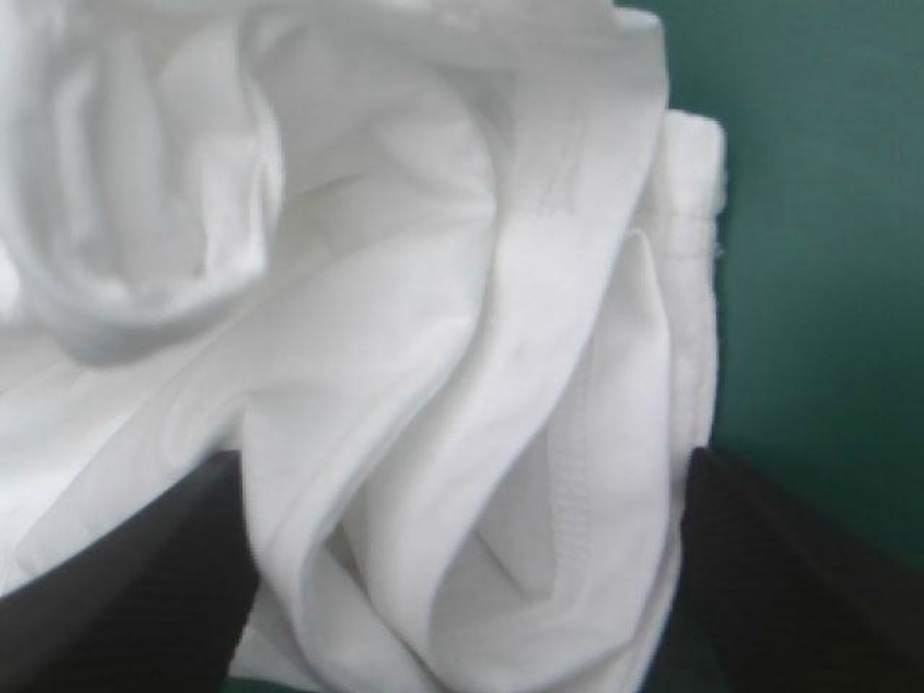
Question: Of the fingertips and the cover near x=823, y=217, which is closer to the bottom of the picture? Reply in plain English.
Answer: The fingertips are closer to the bottom edge than the cover near x=823, y=217.

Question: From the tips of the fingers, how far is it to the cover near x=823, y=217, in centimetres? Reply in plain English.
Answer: Looks like 7.4 centimetres.

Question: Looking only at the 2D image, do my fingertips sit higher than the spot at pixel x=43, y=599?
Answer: Yes.

